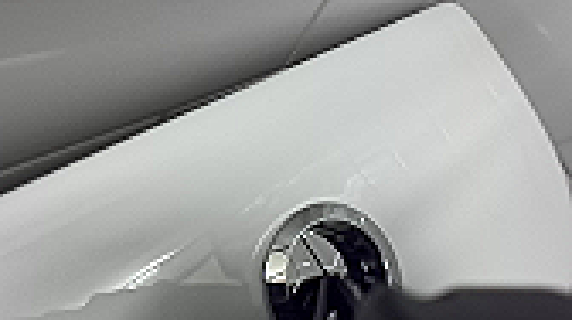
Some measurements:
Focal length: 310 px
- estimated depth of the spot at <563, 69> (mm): 241
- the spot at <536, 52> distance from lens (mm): 246
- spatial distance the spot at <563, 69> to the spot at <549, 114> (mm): 37
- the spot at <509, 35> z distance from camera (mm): 254
